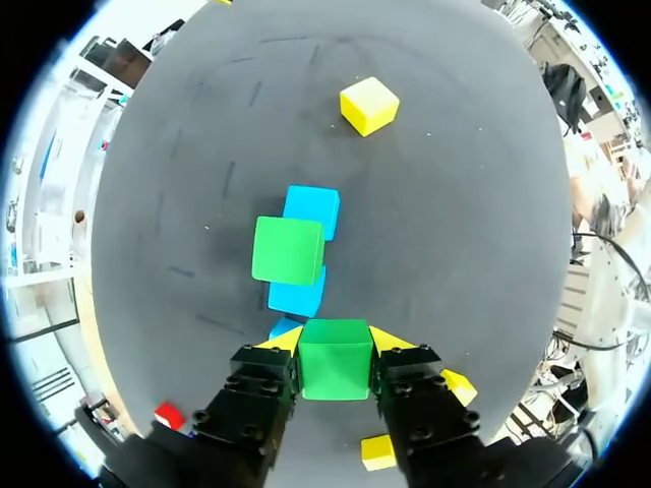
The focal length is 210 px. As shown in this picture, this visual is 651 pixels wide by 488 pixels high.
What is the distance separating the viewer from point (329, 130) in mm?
150

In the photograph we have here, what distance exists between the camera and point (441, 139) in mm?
146

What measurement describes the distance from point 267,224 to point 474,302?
168 mm

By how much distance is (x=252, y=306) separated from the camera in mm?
157

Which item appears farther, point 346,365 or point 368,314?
point 368,314

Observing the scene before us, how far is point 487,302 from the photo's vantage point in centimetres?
14.8

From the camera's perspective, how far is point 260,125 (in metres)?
0.153

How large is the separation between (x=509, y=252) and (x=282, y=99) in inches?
9.59

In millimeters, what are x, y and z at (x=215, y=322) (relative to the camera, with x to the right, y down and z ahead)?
(-106, 66, 159)

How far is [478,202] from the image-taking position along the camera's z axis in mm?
146

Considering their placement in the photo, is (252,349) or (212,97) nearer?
(252,349)

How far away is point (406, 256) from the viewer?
0.150 metres

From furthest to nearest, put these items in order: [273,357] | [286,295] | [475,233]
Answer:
[475,233]
[286,295]
[273,357]

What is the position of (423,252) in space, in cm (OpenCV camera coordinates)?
(6.6, 0.3, 15.0)

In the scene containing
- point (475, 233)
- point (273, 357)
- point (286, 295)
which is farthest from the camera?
point (475, 233)

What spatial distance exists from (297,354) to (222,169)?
0.512 ft

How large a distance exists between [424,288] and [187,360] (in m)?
0.240

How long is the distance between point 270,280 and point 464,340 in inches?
6.53

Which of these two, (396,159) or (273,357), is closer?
(273,357)

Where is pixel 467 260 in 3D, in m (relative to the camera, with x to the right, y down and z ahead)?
(0.106, 0.010, 0.148)

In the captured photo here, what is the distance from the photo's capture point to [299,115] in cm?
15.1

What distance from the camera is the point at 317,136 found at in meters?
0.151

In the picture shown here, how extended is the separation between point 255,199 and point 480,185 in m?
0.185
